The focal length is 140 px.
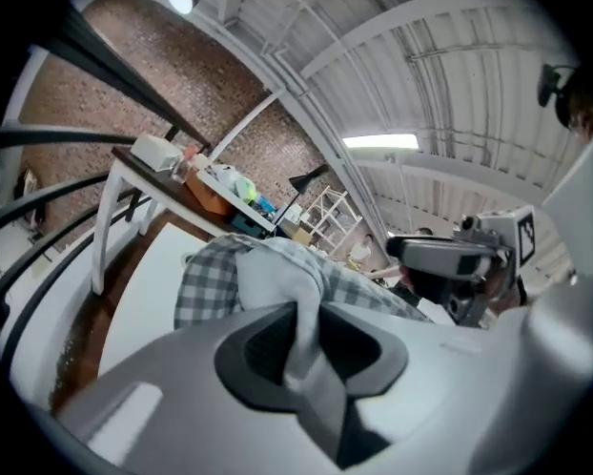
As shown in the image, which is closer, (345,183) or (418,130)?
(418,130)

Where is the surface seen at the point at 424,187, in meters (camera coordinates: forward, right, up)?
(2.115, 2.470, 0.955)

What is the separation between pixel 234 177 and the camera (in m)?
0.57

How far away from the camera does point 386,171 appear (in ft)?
8.58

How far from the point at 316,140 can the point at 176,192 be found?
9.817 feet

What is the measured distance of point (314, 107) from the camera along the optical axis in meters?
1.95

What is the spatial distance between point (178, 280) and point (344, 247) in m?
4.69

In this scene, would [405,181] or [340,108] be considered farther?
[405,181]

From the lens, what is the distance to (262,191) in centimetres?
271.0

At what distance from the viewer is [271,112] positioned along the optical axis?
2.07 meters

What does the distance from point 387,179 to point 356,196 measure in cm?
100.1

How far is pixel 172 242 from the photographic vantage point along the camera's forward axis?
233 millimetres

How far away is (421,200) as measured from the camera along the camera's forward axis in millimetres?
2468

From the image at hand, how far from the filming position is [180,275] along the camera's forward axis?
0.651 feet

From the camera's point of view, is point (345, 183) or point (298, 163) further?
point (345, 183)

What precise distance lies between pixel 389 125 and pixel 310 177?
2152 mm

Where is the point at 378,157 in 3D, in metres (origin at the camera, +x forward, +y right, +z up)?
(2.209, 1.488, 1.461)
